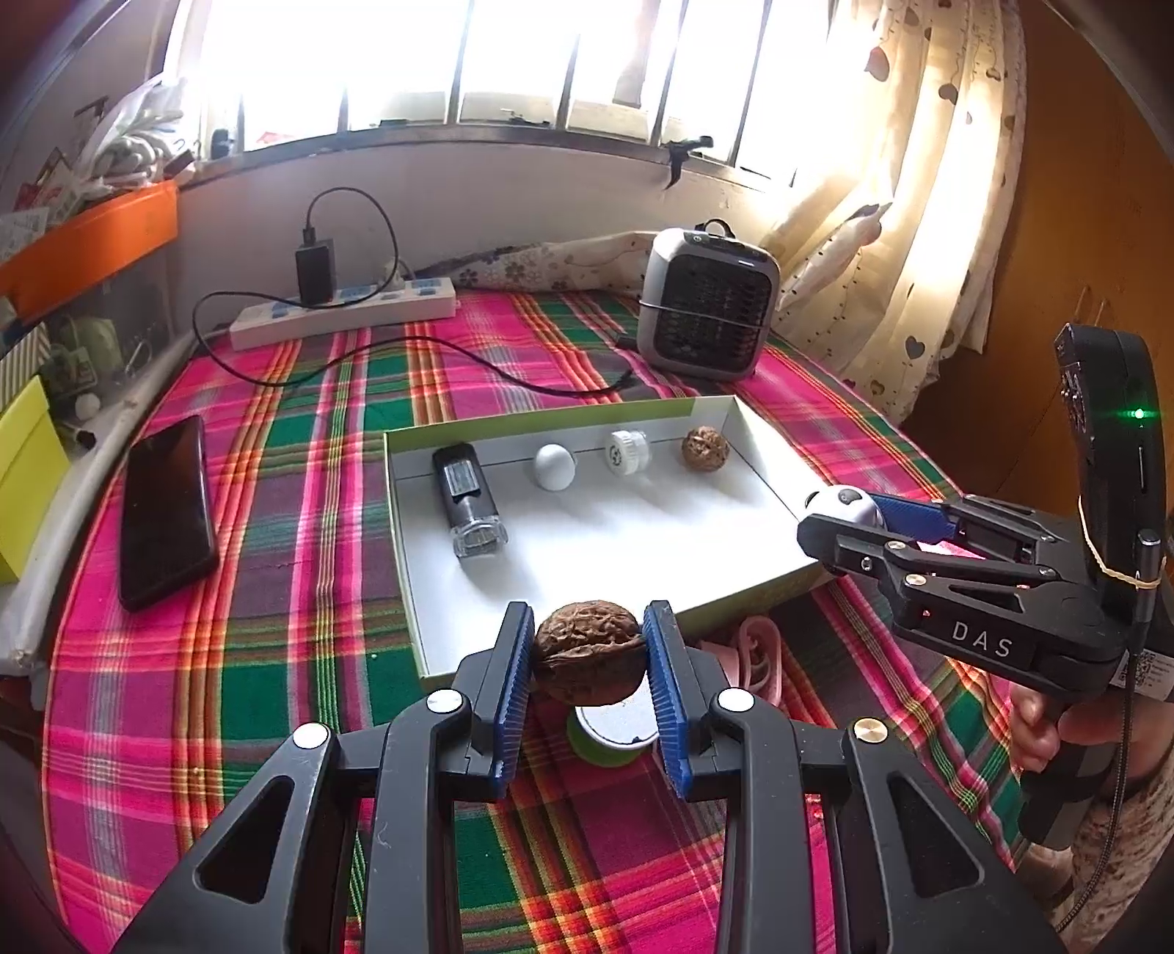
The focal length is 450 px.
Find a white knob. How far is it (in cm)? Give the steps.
Position in the image: (555, 467)
Opposite edges: (553, 443), (553, 492)
Apparent span = 492 - 443 = 49 px
Physical span ≈ 2.7 cm
Depth = focal length * physical span / apparent span = 450 * 2.7 / 49 = 24.8 cm
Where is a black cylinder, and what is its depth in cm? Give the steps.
Position in the image: (468, 500)
Opposite edges: (444, 507), (491, 494)
Apparent span = sqrt((491 - 444)^2 + (507 - 494)^2) = 49 px
Physical span ≈ 2.4 cm
Depth = focal length * physical span / apparent span = 450 * 2.4 / 49 = 22.0 cm
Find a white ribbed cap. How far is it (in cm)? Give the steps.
Position in the image: (628, 452)
Opposite edges: (622, 430), (633, 474)
Apparent span = sqrt((633 - 622)^2 + (474 - 430)^2) = 45 px
Physical span ≈ 2.7 cm
Depth = focal length * physical span / apparent span = 450 * 2.7 / 45 = 27.0 cm
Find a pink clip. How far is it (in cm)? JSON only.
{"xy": [756, 650], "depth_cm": 19.1}
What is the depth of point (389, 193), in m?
0.417
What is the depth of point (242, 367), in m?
0.327
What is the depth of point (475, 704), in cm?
7.7
